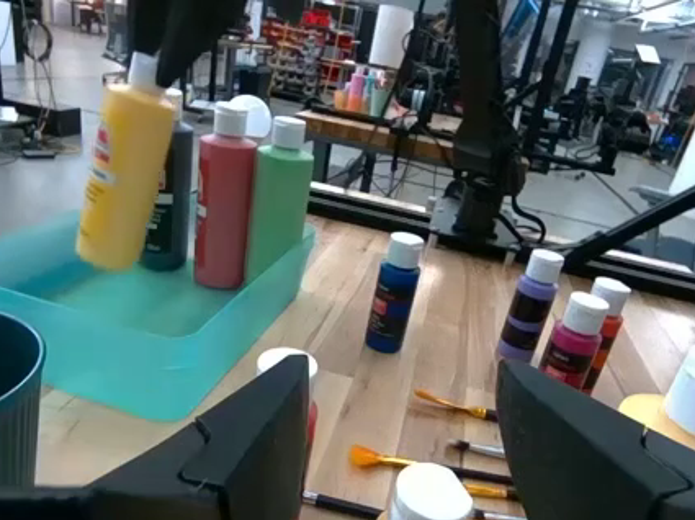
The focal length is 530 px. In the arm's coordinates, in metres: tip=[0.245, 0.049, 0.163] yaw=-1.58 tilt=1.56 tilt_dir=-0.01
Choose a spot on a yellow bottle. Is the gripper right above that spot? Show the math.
Yellow bottle: pixel (128, 156)
Spot straight below the gripper: below the image
Error right in the image ≈ -0.177 m
Error up in the image ≈ 0.293 m
Image right, in the arm's axes = (cos(yaw), sin(yaw)) = (cos(-1.58), sin(-1.58)) = (-0.009, -1.000)
Image up, in the arm's axes = (-sin(yaw), cos(yaw)) = (1.000, -0.009)
Move = error right × image right + error up × image up = -0.177 × (-0.009, -1.000) + 0.293 × (1.000, -0.009) = (0.295, 0.174) m
New position = tip + move = (0.245, 0.049) + (0.295, 0.174) = (0.540, 0.223) m
Distance to move = √(0.295² + 0.174²) = 0.342 m
Lined up (within 0.02 m)? 0.342 ≥ 0.02, so no
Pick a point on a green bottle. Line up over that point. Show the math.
Green bottle: pixel (282, 188)
Spot straight below the gripper: below the image
Error right in the image ≈ -0.073 m
Error up in the image ≈ 0.369 m
Image right, in the arm's axes = (cos(yaw), sin(yaw)) = (cos(-1.58), sin(-1.58)) = (-0.009, -1.000)
Image up, in the arm's axes = (-sin(yaw), cos(yaw)) = (1.000, -0.009)
Move = error right × image right + error up × image up = -0.073 × (-0.009, -1.000) + 0.369 × (1.000, -0.009) = (0.370, 0.070) m
New position = tip + move = (0.245, 0.049) + (0.370, 0.070) = (0.615, 0.119) m
Distance to move = √(0.370² + 0.070²) = 0.377 m
Lined up before moving (within 0.02 m)? 0.377 ≥ 0.02, so no
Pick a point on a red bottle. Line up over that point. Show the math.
Red bottle: pixel (226, 188)
Spot straight below the gripper: below the image
Error right in the image ≈ -0.123 m
Error up in the image ≈ 0.377 m
Image right, in the arm's axes = (cos(yaw), sin(yaw)) = (cos(-1.58), sin(-1.58)) = (-0.009, -1.000)
Image up, in the arm's axes = (-sin(yaw), cos(yaw)) = (1.000, -0.009)
Move = error right × image right + error up × image up = -0.123 × (-0.009, -1.000) + 0.377 × (1.000, -0.009) = (0.378, 0.120) m
New position = tip + move = (0.245, 0.049) + (0.378, 0.120) = (0.623, 0.169) m
Distance to move = √(0.378² + 0.120²) = 0.397 m
Lined up before moving (within 0.02 m)? 0.397 ≥ 0.02, so no
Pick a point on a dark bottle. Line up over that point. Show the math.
Dark bottle: pixel (172, 195)
Spot straight below the gripper: below the image
Error right in the image ≈ -0.178 m
Error up in the image ≈ 0.399 m
Image right, in the arm's axes = (cos(yaw), sin(yaw)) = (cos(-1.58), sin(-1.58)) = (-0.009, -1.000)
Image up, in the arm's axes = (-sin(yaw), cos(yaw)) = (1.000, -0.009)
Move = error right × image right + error up × image up = -0.178 × (-0.009, -1.000) + 0.399 × (1.000, -0.009) = (0.401, 0.174) m
New position = tip + move = (0.245, 0.049) + (0.401, 0.174) = (0.646, 0.223) m
Distance to move = √(0.401² + 0.174²) = 0.437 m
Lined up before moving (within 0.02 m)? 0.437 ≥ 0.02, so no
